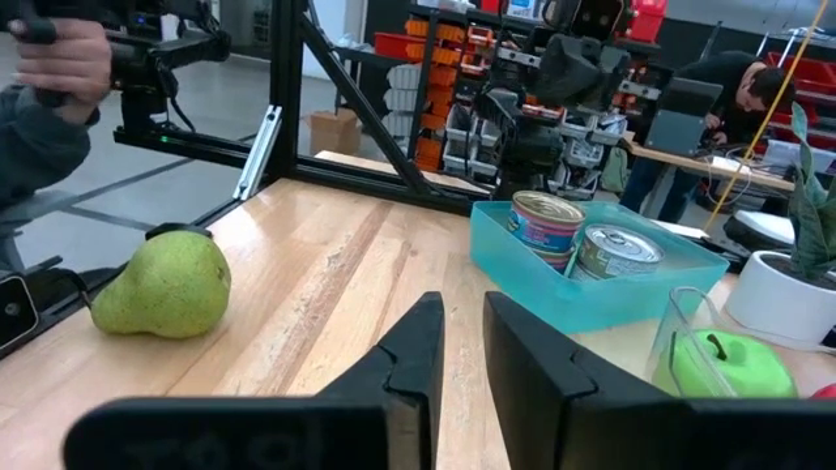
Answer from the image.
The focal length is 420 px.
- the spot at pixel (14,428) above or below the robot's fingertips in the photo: below
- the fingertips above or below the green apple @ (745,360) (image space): above
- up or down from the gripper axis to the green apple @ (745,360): down
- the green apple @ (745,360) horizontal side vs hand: right
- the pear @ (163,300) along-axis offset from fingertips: 161 millimetres
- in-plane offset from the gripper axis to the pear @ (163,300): 188 millimetres to the left / 87 millimetres down
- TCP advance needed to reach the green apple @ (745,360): 130 millimetres
